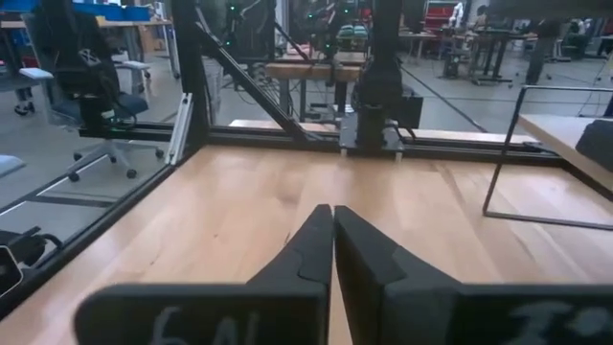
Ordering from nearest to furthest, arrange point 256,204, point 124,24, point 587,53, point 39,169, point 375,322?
point 375,322 < point 256,204 < point 39,169 < point 124,24 < point 587,53

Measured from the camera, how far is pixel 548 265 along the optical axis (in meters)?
0.346

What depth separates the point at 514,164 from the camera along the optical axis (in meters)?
0.598

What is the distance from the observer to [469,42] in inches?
179.24

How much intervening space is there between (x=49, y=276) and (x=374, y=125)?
53.1cm

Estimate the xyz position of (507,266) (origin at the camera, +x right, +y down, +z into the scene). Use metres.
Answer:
(0.224, 0.107, 0.344)

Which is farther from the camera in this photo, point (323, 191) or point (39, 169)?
point (39, 169)

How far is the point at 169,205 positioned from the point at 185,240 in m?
0.091

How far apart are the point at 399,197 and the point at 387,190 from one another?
27 mm

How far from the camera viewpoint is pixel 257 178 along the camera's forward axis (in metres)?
0.524

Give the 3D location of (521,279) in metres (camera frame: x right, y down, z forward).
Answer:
(0.229, 0.115, 0.327)

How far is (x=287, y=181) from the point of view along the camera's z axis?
0.519m

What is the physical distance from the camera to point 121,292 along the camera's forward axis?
0.035m

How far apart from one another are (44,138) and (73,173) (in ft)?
3.441

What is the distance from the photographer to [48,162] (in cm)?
235.0

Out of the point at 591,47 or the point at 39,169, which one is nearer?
the point at 39,169

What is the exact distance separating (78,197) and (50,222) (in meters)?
0.266

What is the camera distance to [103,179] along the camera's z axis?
213.7 cm

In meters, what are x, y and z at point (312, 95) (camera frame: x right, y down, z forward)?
(0.090, -0.831, 3.465)

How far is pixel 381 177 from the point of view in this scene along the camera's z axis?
0.537 m

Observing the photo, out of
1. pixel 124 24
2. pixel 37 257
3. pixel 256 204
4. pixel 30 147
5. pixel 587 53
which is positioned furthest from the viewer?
pixel 587 53

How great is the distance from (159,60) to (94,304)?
5.709 metres

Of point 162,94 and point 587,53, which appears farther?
point 587,53
